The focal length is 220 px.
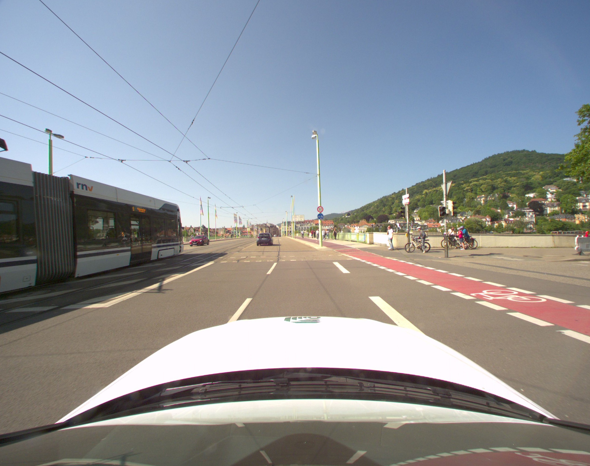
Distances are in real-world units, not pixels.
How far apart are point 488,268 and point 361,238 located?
48.0 feet

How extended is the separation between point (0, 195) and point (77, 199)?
2.13 meters

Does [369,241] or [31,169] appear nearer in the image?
[31,169]

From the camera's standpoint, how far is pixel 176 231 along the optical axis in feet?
51.5

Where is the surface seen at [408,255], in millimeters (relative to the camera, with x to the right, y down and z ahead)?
(6815, 1307, 13249)

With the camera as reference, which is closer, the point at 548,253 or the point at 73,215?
the point at 73,215

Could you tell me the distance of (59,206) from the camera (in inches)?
290

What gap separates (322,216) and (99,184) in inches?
623

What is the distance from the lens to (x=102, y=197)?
880 centimetres

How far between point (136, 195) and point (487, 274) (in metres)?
15.0

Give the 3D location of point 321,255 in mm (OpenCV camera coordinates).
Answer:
(1655, 1385, 13815)

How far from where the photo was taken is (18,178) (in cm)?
619

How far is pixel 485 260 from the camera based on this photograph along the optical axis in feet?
36.2

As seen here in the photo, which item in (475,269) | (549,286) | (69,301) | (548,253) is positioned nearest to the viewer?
(69,301)

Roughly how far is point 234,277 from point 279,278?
1.59 m

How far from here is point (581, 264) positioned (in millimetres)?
9533

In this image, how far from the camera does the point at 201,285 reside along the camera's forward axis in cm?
664

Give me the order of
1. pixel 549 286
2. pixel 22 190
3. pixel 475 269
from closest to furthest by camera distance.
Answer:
1. pixel 549 286
2. pixel 22 190
3. pixel 475 269

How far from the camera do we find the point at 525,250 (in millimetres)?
14576

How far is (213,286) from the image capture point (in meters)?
6.40

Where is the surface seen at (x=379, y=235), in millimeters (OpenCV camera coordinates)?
(7517, 224, 19638)

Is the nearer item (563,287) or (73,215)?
(563,287)

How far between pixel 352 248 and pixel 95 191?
15219mm
